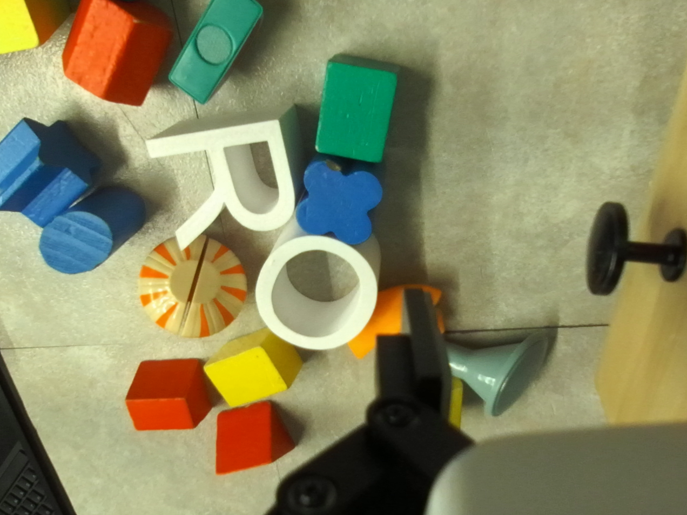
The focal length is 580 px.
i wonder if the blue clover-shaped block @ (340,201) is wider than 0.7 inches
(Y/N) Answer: Y
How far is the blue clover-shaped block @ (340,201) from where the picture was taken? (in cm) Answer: approximately 27 centimeters
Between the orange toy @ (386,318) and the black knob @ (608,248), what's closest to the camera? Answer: the black knob
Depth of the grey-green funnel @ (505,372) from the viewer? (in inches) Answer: approximately 12 inches
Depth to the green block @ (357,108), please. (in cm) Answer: approximately 26 centimeters
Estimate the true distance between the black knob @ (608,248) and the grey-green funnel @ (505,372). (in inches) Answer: approximately 5 inches
